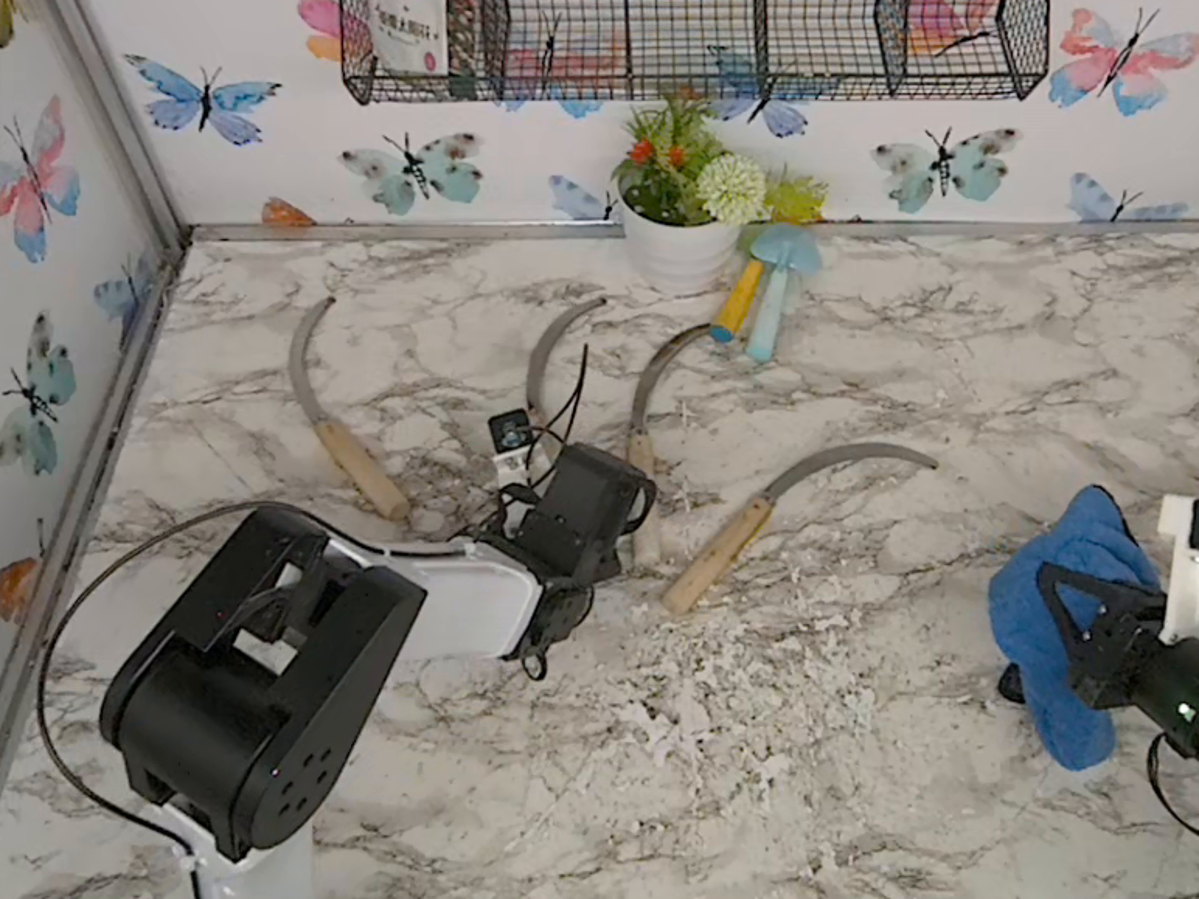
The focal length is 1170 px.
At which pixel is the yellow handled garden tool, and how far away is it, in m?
(740, 297), 1.152 m
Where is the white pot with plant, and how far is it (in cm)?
(687, 202), 107.5 cm
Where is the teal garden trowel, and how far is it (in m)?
(786, 246), 1.191 m
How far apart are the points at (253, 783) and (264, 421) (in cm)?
64.3
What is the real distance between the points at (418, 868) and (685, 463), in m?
0.40
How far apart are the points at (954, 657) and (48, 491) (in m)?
0.81
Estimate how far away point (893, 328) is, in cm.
115.3
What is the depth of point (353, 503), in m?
1.03
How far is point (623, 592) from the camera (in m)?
0.97
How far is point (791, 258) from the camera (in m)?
1.18
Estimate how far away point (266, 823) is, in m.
0.49
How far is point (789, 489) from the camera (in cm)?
103.0
